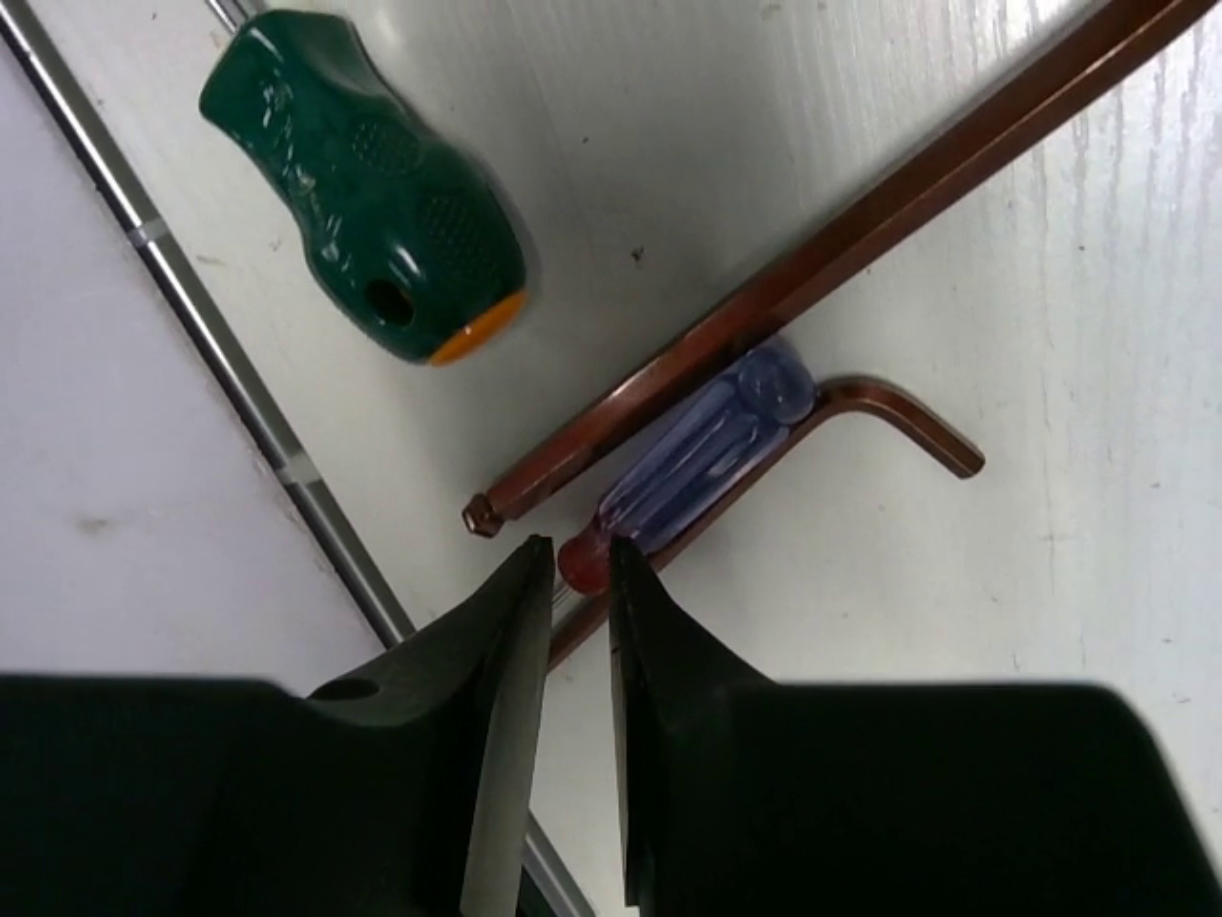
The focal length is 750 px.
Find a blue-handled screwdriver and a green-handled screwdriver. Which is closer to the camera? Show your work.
Blue-handled screwdriver: pixel (699, 459), depth ≈ 14.8 cm
Green-handled screwdriver: pixel (365, 184), depth ≈ 11.8 cm
Compare the depths: 11.8 < 14.8
Closer: green-handled screwdriver
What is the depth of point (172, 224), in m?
0.163
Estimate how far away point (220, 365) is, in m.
0.181
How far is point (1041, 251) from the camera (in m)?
0.123
